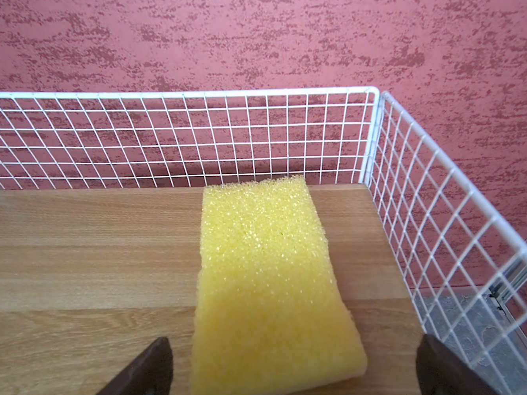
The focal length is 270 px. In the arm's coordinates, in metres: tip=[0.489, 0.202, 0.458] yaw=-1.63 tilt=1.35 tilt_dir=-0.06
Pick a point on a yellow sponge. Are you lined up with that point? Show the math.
Yellow sponge: pixel (264, 283)
Going straight down, the gripper lands at: (288, 362)
Gap right in the image ≈ -0.011 m
Gap up in the image ≈ 0.031 m
Image right, in the arm's axes = (cos(yaw), sin(yaw)) = (cos(-1.63), sin(-1.63)) = (-0.059, -0.998)
Image up, in the arm's axes = (-sin(yaw), cos(yaw)) = (0.998, -0.059)
Move = gap right · image right + gap up · image up = -0.011 · (-0.059, -0.998) + 0.031 · (0.998, -0.059) = (0.032, 0.009) m
Target = tip + move = (0.489, 0.202) + (0.032, 0.009) = (0.521, 0.211) m
Length of the move = √(0.032² + 0.009²) = 0.033 m
Lined up (within 0.02 m)? 0.033 ≥ 0.02, so no
